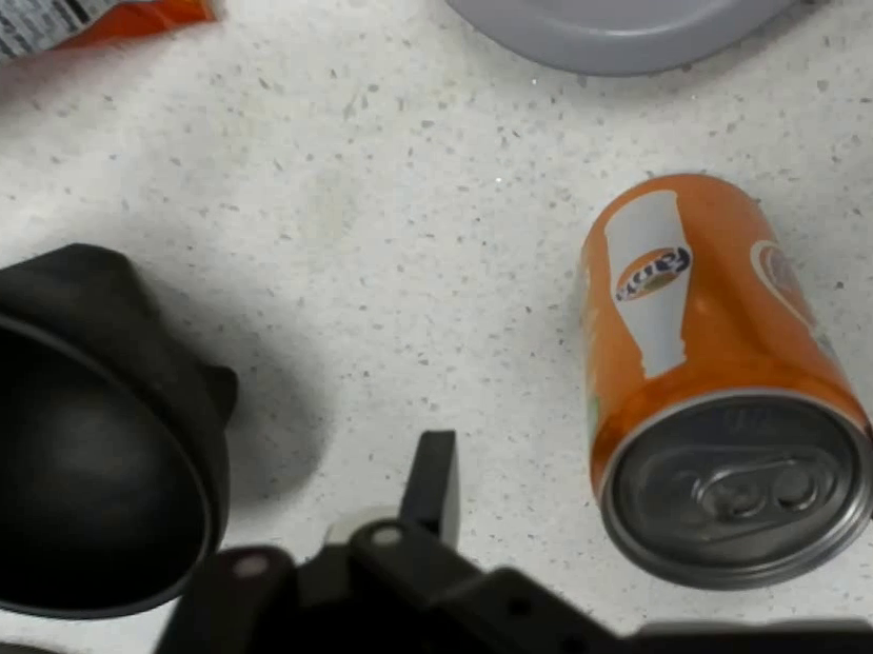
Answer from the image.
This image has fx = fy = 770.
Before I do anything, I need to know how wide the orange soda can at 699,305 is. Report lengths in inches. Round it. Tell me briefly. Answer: The true width of the orange soda can at 699,305 is 2 in.
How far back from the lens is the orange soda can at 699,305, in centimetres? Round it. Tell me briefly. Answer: The distance from the camera to the orange soda can at 699,305 is 16 cm.
